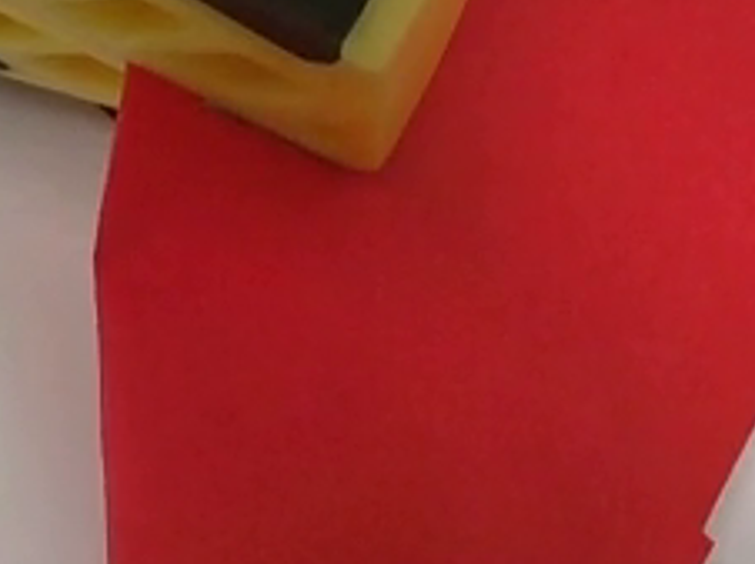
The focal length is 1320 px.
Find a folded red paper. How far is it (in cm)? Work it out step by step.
Location: (472, 382)
Edge pixels: (109, 183), (727, 478)
Size in pixels = √((727 − 109)² + (478 − 183)²) = 685 px
True size ≈ 7.6 cm
Depth = focal length × true size ÷ size in pixels = 1320 × 7.6 ÷ 685 = 14.6 cm
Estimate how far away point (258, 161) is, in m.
0.138
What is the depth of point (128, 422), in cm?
13.1
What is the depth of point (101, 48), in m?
0.109
